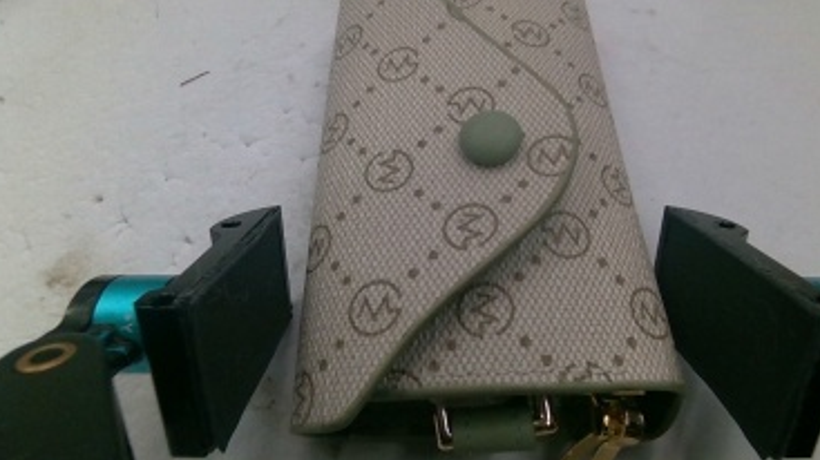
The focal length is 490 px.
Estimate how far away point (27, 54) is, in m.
0.135
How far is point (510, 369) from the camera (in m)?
0.070
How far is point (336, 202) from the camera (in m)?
0.086
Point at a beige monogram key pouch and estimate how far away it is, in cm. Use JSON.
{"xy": [483, 318], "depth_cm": 7.3}
